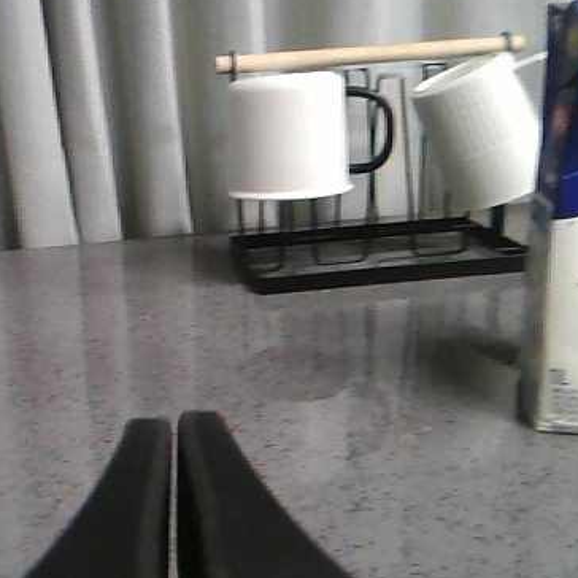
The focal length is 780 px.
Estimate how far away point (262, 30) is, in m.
0.745
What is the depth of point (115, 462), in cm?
10.0
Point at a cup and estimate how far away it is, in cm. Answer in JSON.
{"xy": [288, 116], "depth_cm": 55.1}
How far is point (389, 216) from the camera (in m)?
0.747
